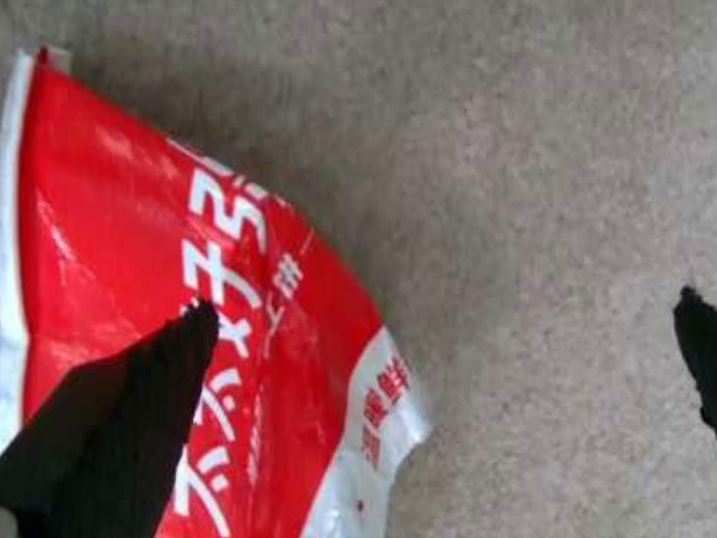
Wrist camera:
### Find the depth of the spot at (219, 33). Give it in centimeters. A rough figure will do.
Approximately 14 centimeters.

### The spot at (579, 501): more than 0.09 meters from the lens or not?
yes

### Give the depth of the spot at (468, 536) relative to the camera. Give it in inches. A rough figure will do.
About 8 inches.

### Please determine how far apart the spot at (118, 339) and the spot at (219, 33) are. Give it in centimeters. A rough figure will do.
They're about 6 centimeters apart.

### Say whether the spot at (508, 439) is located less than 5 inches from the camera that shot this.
no

